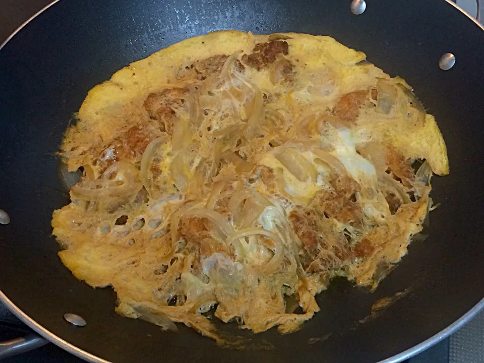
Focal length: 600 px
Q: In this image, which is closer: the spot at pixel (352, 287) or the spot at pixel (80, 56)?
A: spot at pixel (352, 287)
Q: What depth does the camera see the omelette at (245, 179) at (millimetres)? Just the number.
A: 359
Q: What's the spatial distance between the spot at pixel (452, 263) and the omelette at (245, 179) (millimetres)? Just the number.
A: 127
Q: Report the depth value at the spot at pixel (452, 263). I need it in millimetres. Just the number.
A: 333
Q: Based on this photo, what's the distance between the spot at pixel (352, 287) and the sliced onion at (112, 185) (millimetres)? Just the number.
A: 154
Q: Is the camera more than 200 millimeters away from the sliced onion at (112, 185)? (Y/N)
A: Y
